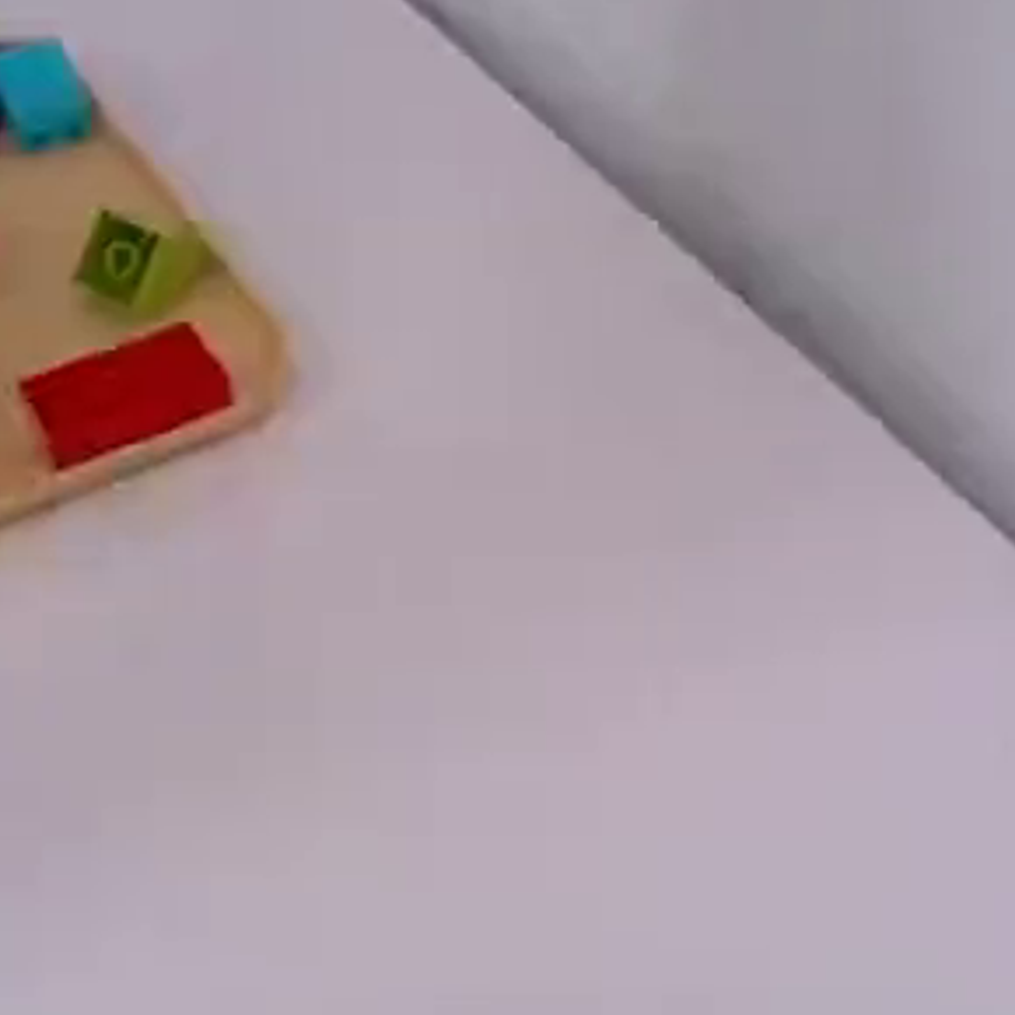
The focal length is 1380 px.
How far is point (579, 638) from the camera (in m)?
0.427
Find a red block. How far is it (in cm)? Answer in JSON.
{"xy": [124, 397], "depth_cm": 45.8}
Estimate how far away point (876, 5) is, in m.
0.452
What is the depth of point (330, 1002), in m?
0.355
